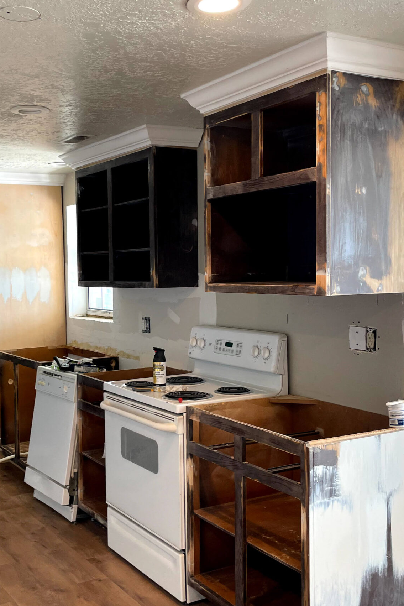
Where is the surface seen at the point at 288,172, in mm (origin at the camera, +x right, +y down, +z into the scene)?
(343, -520, 2671)

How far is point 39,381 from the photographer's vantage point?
4.41 meters

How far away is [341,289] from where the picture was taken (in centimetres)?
242

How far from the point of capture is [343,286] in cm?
242

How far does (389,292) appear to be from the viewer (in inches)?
99.1

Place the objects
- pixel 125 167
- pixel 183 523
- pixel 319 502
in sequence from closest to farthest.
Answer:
pixel 319 502 → pixel 183 523 → pixel 125 167

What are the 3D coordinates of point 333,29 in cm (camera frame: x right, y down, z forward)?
(44, -91, 224)

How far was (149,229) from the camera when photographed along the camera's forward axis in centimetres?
399

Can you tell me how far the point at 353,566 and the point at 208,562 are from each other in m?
0.82

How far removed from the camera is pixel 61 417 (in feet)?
13.4

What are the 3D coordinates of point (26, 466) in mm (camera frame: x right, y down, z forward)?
(-1217, 1137, 4549)

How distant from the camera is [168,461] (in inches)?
117

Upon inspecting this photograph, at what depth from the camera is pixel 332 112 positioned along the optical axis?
2377 mm

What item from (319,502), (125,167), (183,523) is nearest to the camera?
(319,502)

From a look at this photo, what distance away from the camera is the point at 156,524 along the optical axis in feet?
10.2

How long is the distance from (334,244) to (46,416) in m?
2.58

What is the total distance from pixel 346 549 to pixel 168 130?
238 cm

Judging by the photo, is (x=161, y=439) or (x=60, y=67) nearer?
(x=60, y=67)

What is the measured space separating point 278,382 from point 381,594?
1053mm

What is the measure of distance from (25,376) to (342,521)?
3.16m

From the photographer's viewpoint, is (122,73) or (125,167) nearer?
(122,73)

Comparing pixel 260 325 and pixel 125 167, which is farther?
pixel 125 167

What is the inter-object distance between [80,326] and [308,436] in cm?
269
